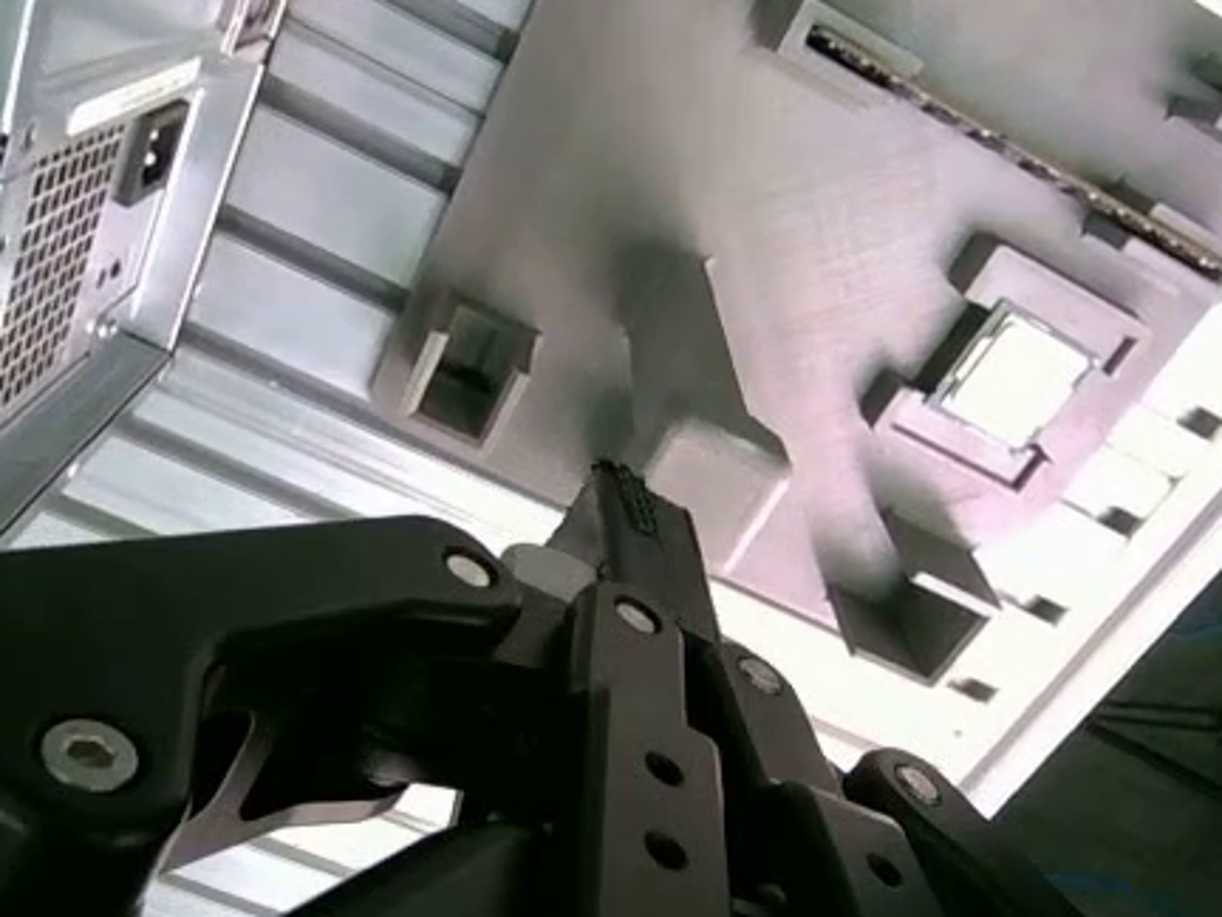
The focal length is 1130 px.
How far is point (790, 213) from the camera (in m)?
0.327
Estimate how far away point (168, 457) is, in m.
0.382
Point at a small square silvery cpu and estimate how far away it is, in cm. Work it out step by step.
Pixel: (1016, 372)
Edge pixels: (979, 430), (1048, 326)
Apparent size = √((1048 − 979)² + (430 − 326)²) = 125 px
True size ≈ 3.5 cm
Depth = focal length × true size / apparent size = 1130 × 3.5 / 125 = 31.6 cm
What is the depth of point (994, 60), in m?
0.302
